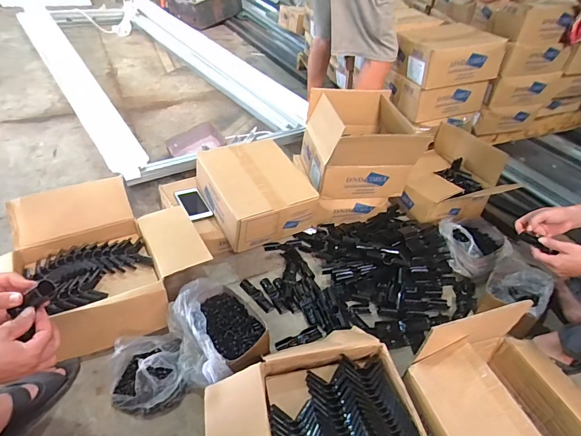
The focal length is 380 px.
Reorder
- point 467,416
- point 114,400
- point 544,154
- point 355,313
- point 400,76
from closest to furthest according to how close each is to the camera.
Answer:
point 467,416 < point 114,400 < point 355,313 < point 400,76 < point 544,154

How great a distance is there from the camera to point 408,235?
1.274m

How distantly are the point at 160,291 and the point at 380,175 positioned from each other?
2.474 ft

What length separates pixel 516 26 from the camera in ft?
4.481

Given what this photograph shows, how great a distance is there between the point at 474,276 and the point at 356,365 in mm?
510

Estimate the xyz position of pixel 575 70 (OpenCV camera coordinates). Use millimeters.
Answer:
(1100, -570, 1482)

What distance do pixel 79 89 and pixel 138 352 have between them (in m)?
1.338

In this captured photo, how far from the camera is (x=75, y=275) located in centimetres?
98.6

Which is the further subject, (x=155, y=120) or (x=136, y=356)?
(x=155, y=120)

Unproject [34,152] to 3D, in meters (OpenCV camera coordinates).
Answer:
(-1.053, -0.268, 1.579)

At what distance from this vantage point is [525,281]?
115.5 centimetres

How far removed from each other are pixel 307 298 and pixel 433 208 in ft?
1.808

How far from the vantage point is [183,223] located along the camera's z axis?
1108 mm

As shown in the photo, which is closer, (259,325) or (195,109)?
(259,325)

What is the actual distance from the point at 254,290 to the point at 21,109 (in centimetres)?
162.6

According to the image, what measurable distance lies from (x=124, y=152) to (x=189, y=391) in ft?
2.743

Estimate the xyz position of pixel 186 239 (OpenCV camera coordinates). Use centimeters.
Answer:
(-28.4, 6.0, 105.4)

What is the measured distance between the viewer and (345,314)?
41.91 inches

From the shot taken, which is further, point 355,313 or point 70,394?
point 355,313

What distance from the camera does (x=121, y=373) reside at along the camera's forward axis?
2.906 ft

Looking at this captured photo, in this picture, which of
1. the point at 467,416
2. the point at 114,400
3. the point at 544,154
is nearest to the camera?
the point at 467,416

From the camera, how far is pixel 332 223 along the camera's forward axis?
4.386 ft

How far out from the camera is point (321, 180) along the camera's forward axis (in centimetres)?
121.6
